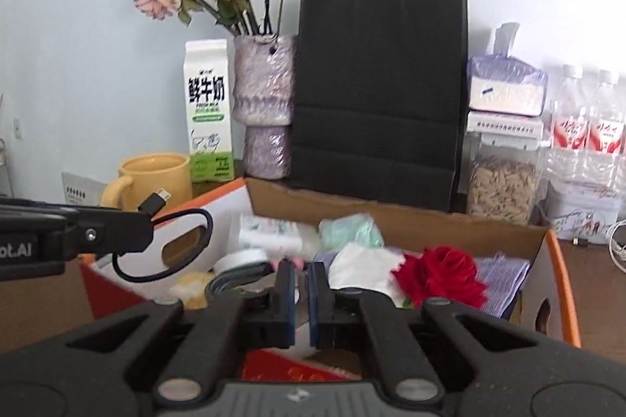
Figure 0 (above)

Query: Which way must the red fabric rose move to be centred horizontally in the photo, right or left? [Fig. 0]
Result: Left.
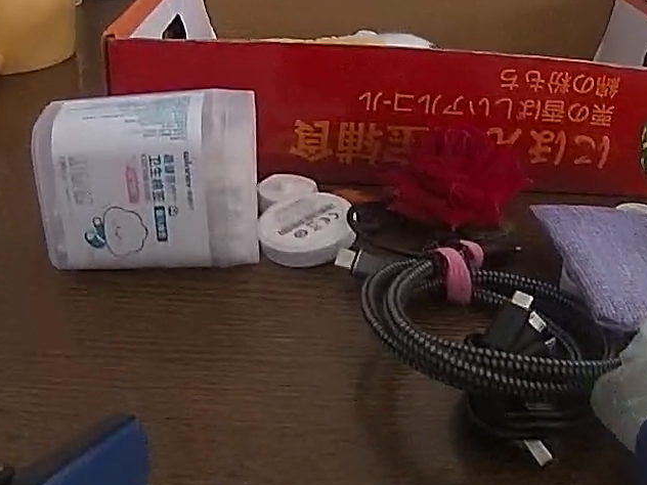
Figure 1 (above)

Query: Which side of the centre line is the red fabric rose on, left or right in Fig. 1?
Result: Right.
